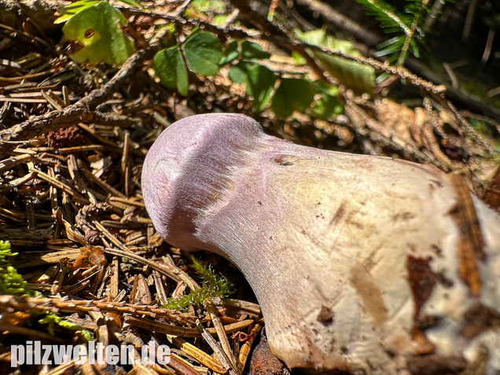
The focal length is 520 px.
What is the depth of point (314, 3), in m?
0.22
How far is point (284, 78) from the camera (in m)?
0.16
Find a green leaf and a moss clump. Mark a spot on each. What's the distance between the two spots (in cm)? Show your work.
Green leaf: at (340, 64), depth ~ 16.5 cm
Moss clump: at (204, 292), depth ~ 12.2 cm
Offset in the image plane ~ 7.4 cm
Depth offset = 16.5 - 12.2 = 4.3 cm
Straight-line distance = sqrt(offset in the image plane**2 + depth offset**2) = sqrt(7.4**2 + 4.3**2) = 8.6 cm
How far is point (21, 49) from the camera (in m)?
0.15
